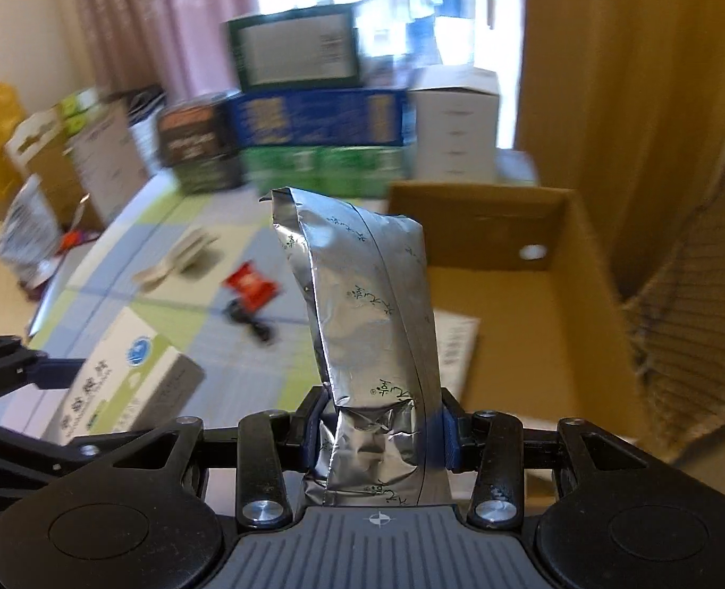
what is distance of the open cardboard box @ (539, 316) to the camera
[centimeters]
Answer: 44.1
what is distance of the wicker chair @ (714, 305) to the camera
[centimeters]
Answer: 52.8
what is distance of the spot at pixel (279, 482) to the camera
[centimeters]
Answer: 6.5
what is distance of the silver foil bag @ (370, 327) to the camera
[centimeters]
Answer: 10.4
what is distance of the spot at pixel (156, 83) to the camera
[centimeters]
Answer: 145.0
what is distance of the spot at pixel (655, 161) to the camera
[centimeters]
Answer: 63.1
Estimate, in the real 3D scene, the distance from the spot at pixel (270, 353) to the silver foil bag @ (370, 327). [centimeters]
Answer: 36.8
